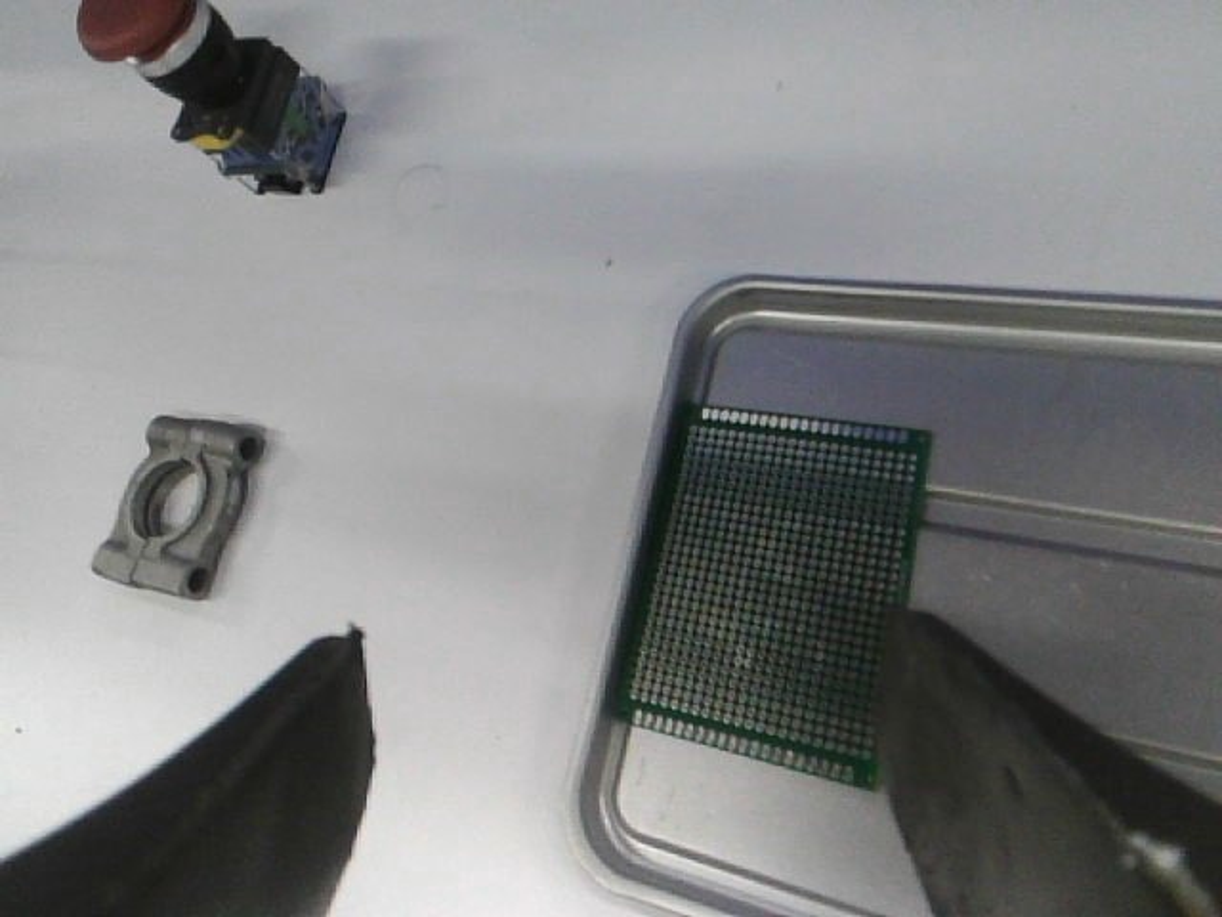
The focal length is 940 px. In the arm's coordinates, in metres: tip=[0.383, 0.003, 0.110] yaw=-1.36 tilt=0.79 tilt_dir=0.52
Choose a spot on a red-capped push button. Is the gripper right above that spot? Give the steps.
Red-capped push button: pixel (117, 29)
Going straight down, the gripper lands at: (768, 747)
Offset right in the picture ≈ -0.152 m
Offset up in the picture ≈ 0.191 m
Picture right, in the arm's axes = (cos(yaw), sin(yaw)) = (cos(-1.36), sin(-1.36)) = (0.209, -0.978)
Picture up, in the arm's axes = (-sin(yaw), cos(yaw)) = (0.978, 0.209)
Move = offset right · picture right + offset up · picture up = -0.152 · (0.209, -0.978) + 0.191 · (0.978, 0.209) = (0.155, 0.189) m
New position = tip + move = (0.383, 0.003) + (0.155, 0.189) = (0.538, 0.192) m
Length of the move = √(0.155² + 0.189²) = 0.244 m
Lined up (within 0.02 m)? 0.244 ≥ 0.02, so no
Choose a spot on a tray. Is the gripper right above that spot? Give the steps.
Tray: pixel (1072, 409)
Going straight down, the gripper lands at: (768, 747)
Offset right in the picture ≈ 0.074 m
Offset up in the picture ≈ 0.069 m
Picture right, in the arm's axes = (cos(yaw), sin(yaw)) = (cos(-1.36), sin(-1.36)) = (0.209, -0.978)
Picture up, in the arm's axes = (-sin(yaw), cos(yaw)) = (0.978, 0.209)
Move = offset right · picture right + offset up · picture up = 0.074 · (0.209, -0.978) + 0.069 · (0.978, 0.209) = (0.083, -0.058) m
New position = tip + move = (0.383, 0.003) + (0.083, -0.058) = (0.466, -0.055) m
Length of the move = √(0.083² + (-0.058)²) = 0.101 m
Lined up (within 0.02 m)? 0.101 ≥ 0.02, so no
